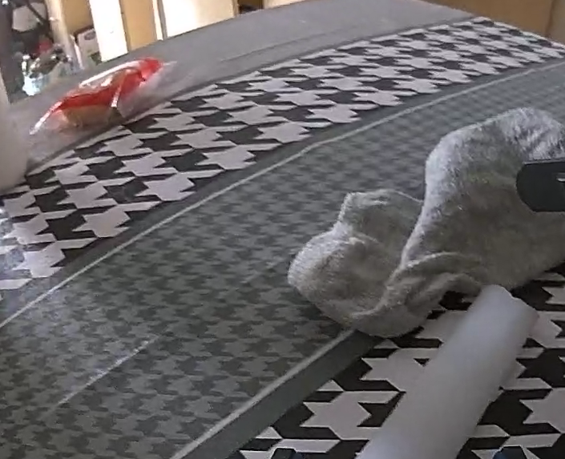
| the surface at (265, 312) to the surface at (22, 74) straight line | 318.1 cm. |
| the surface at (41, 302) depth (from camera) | 19.3 cm. |
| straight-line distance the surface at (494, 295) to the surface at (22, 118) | 37.8 cm. |
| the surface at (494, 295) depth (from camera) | 15.1 cm. |
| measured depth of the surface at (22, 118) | 36.4 cm. |
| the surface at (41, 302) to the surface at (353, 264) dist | 13.3 cm. |
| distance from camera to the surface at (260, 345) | 16.1 cm. |
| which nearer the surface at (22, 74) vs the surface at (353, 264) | The surface at (353, 264). |
